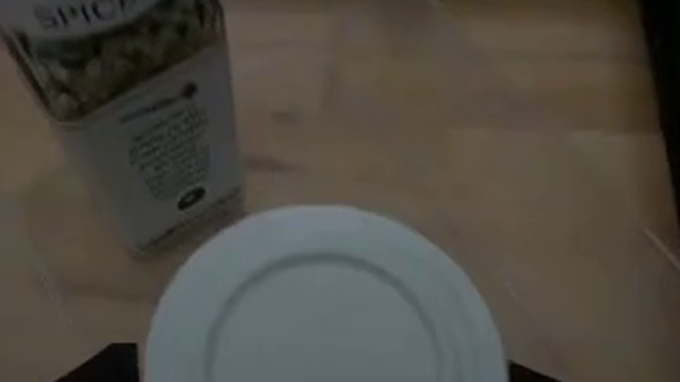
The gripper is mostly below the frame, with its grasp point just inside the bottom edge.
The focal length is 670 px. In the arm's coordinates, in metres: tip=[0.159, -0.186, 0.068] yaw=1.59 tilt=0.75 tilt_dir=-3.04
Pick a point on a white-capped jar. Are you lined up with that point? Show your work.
White-capped jar: pixel (321, 370)
Spot straight below the gripper: (309, 369)
Error right in the image ≈ 0.001 m
Error up in the image ≈ -0.005 m
Image right, in the arm's axes = (cos(yaw), sin(yaw)) = (cos(1.59), sin(1.59)) = (-0.019, 1.000)
Image up, in the arm's axes = (-sin(yaw), cos(yaw)) = (-1.000, -0.019)
Move = error right · image right + error up · image up = 0.001 · (-0.019, 1.000) + (-0.005) · (-1.000, -0.019) = (0.005, 0.001) m
New position = tip + move = (0.159, -0.186) + (0.005, 0.001) = (0.164, -0.185) m
Distance to move = √(0.005² + 0.001²) = 0.005 m
Lined up (within 0.02 m)? 0.005 < 0.02, so yes
